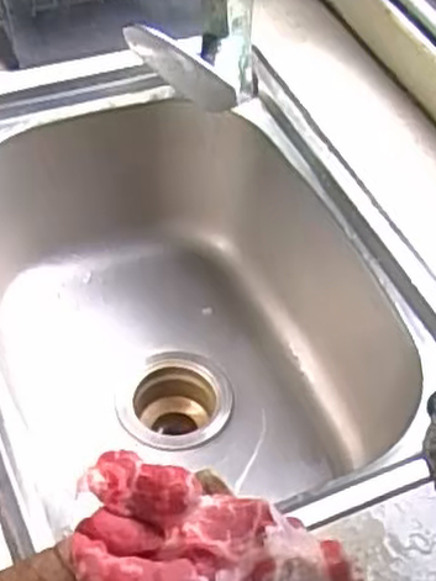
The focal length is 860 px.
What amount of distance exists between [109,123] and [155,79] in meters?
0.066

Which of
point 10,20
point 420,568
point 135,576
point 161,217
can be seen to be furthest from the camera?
point 161,217

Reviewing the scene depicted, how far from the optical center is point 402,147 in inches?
30.09

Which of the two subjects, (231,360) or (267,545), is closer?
(267,545)

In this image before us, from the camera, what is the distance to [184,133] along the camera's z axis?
2.683 ft

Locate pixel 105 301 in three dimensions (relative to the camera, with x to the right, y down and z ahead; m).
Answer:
(-0.111, 0.012, 0.856)

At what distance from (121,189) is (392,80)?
10.97 inches

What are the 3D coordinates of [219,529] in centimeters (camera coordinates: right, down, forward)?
(0.1, 11.7, 41.0)

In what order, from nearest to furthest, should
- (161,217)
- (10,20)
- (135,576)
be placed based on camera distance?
(135,576)
(10,20)
(161,217)

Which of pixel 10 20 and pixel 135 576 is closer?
pixel 135 576

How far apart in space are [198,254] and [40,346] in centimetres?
18.6

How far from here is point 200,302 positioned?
2.806ft

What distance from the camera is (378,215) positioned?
2.301 feet

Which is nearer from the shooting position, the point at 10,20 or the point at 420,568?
the point at 420,568

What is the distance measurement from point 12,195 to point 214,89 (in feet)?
0.689

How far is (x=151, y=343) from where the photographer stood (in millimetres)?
830

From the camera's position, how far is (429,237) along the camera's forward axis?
715mm

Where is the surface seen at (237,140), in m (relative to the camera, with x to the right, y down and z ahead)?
(0.019, -0.137, 0.794)

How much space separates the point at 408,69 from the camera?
30.61 inches

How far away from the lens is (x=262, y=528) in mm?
393

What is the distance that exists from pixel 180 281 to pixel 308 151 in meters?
0.198

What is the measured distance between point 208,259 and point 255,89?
0.595ft

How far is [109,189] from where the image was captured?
0.853m
